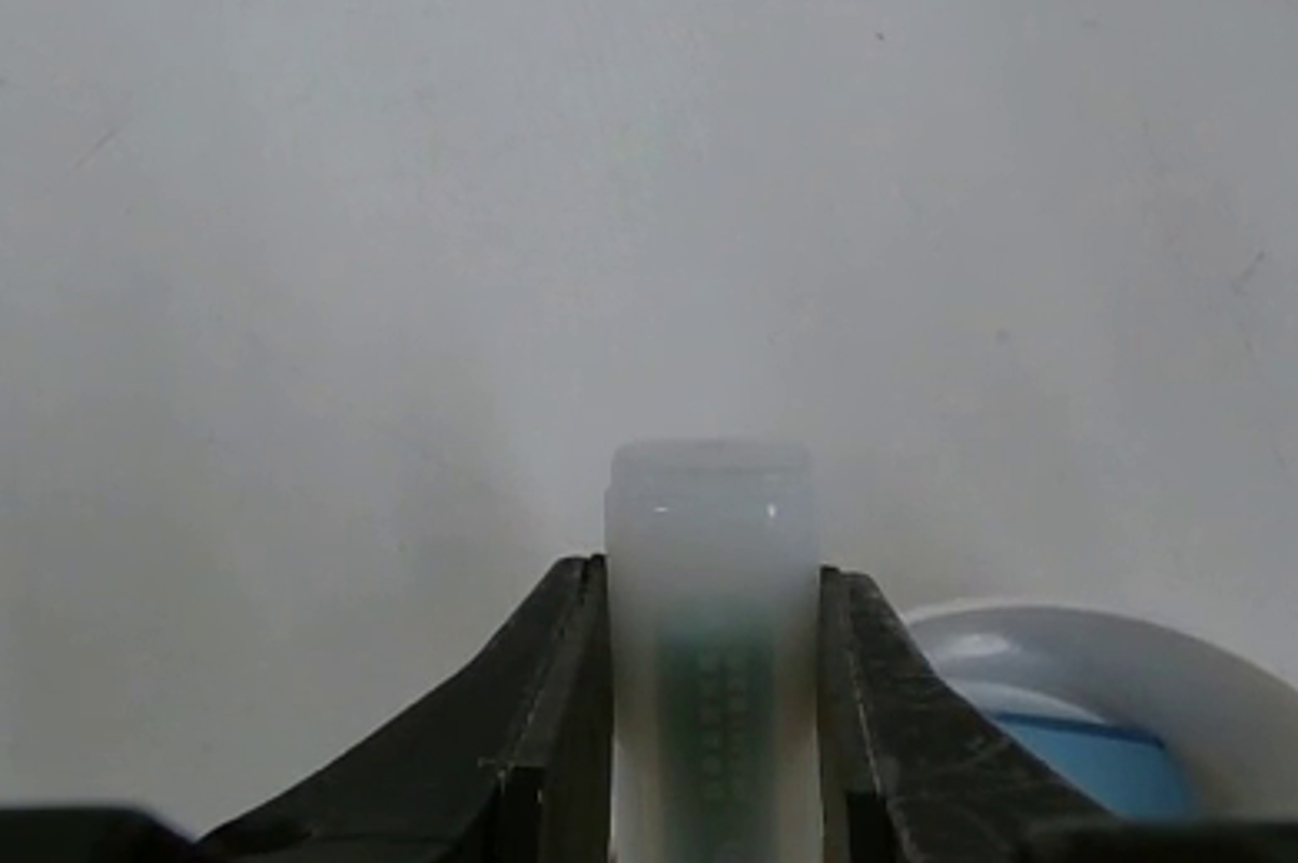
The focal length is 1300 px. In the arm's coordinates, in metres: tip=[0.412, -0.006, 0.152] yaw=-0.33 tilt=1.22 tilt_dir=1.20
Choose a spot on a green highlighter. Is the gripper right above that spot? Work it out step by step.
Green highlighter: pixel (712, 735)
Going straight down, the gripper lands at: (728, 545)
Gap right in the picture: about -0.003 m
Gap up in the picture: about -0.022 m
Picture right, in the arm's axes = (cos(yaw), sin(yaw)) = (cos(-0.33), sin(-0.33)) = (0.946, -0.324)
Picture up, in the arm's axes = (-sin(yaw), cos(yaw)) = (0.324, 0.946)
Move = gap right * picture right + gap up * picture up = -0.003 * (0.946, -0.324) + (-0.022) * (0.324, 0.946) = (-0.010, -0.020) m
Target = tip + move = (0.412, -0.006) + (-0.010, -0.020) = (0.402, -0.026) m
Distance to move = sqrt((-0.010)^2 + (-0.020)^2) = 0.022 m
Lined up (within 0.02 m)? 0.022 >= 0.02, so no
